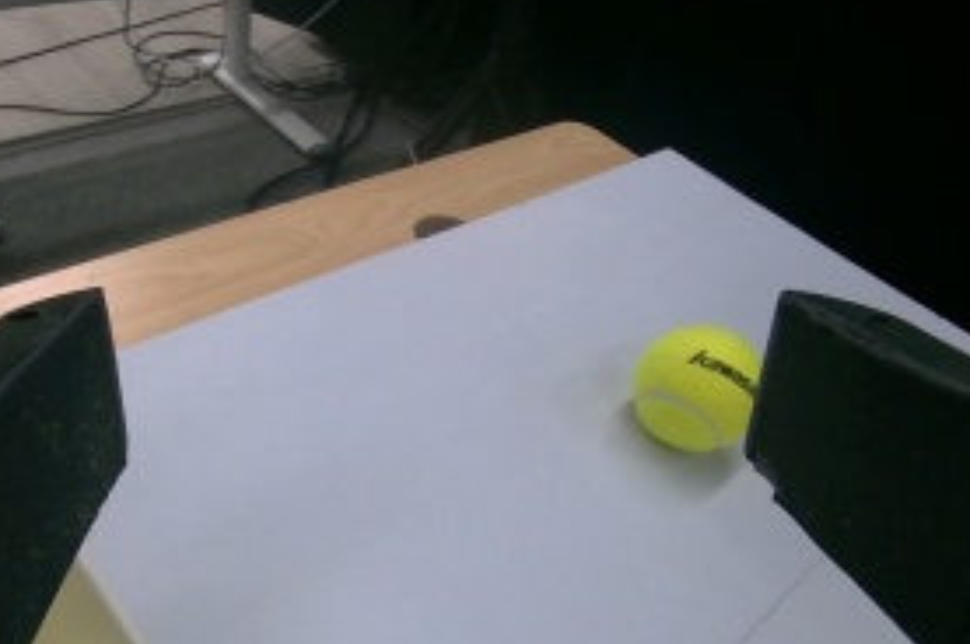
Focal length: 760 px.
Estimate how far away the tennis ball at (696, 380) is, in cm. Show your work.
Physical size ≈ 6.2 cm
Edges: (696, 327), (696, 449)
Size in the image = 449 - 327 = 122 px
Depth = focal length * physical size / size in the image = 760 * 6.2 / 122 = 38.6 cm
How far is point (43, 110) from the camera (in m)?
1.827
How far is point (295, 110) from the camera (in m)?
2.014
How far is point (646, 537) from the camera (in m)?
0.371
